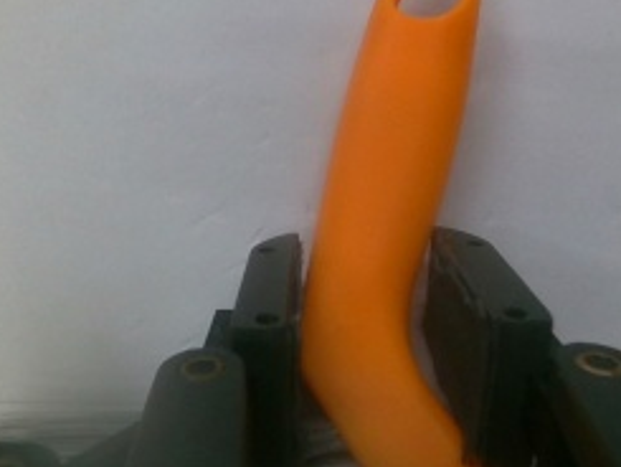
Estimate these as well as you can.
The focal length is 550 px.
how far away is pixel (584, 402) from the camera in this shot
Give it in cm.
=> 5.9
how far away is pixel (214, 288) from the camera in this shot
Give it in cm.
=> 11.3
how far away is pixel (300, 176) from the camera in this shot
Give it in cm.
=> 12.3
